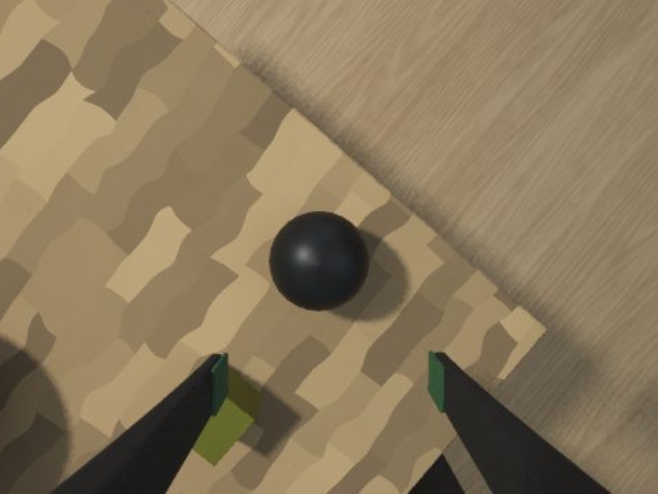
Query: In three-dimensional space, how far apart are the block near (229,420) and the ball near (318,261) (inches)? Reply in plain English.
Result: Approximately 4.9 inches.
Query: In three-dimensional space, how far apart are the spot at (436,305) and the spot at (59,469) (inches)? Reply in plain English.
Result: Approximately 12.1 inches.
Query: In three-dimensional space, how far apart are the spot at (144,390) and the spot at (144,401) (inches)? Reply in plain English.
Result: Approximately 0.3 inches.
Query: In three-dimensional space, how far apart are the spot at (34,454) and the spot at (324,386) (inches)? Reply in plain English.
Result: Approximately 8.6 inches.
